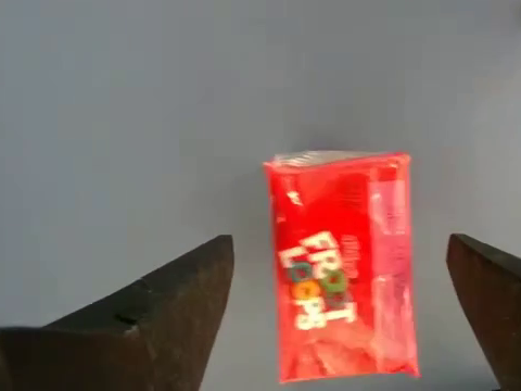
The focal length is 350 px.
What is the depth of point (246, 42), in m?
0.221
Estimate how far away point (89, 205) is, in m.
0.238
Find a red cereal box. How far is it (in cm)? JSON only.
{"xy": [338, 190], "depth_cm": 10.7}
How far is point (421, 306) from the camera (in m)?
0.239
